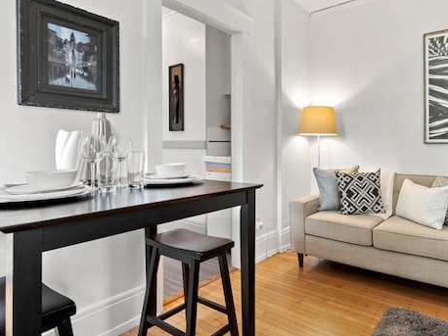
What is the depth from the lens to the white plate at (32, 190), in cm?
106.2
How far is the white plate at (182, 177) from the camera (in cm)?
155.8
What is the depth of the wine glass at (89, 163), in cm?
135.1
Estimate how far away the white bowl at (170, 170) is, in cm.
156.6
